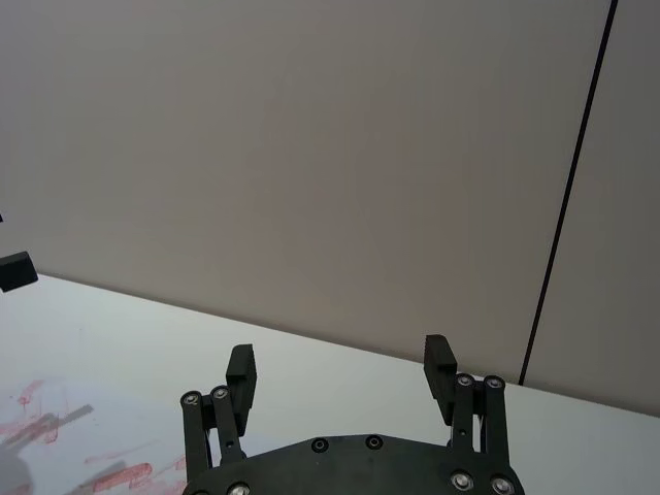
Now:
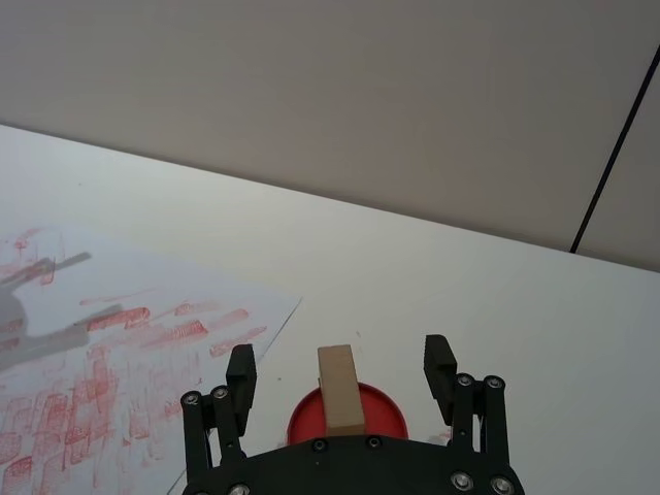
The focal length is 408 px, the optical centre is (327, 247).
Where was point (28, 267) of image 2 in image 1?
[32, 425]
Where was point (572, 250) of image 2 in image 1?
[520, 382]
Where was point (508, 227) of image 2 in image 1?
[465, 362]
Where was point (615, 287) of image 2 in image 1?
[557, 417]
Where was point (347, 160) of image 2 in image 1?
[324, 306]
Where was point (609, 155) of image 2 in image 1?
[535, 307]
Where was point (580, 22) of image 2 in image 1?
[496, 214]
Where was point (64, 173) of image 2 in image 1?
[64, 319]
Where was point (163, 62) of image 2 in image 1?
[164, 223]
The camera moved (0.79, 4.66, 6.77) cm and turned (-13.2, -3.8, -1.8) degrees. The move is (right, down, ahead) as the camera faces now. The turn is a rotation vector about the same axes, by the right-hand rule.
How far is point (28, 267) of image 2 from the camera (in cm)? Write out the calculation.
In image 1: (32, 425)
Lens distortion: small
With the camera's turn undone = (32, 425) rotated by (13.2, 3.8, 1.8) degrees = (85, 309)
Shift in x = 85 − 28 = 57 px
Pixels from centre = 85 − 327 = -242 px
Depth = (focal length × move right − pixels from centre × move ahead) / shift = (408 × 0.79 − (-242) × 6.77) / 57 = (322.32 − (-1638.34)) / 57 = 1960.66 / 57 = 34.4 cm
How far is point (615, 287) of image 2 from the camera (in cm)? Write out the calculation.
In image 1: (557, 417)
Lens distortion: small
With the camera's turn undone = (557, 417) rotated by (13.2, 3.8, 1.8) degrees = (573, 326)
Shift in x = 573 − 615 = -42 px
Pixels from centre = 573 − 327 = 246 px
Depth = (focal length × move right − pixels from centre × move ahead) / shift = (408 × 0.79 − 246 × 6.77) / (-42) = (322.32 − 1665.42) / (-42) = -1343.1 / (-42) = 32.0 cm
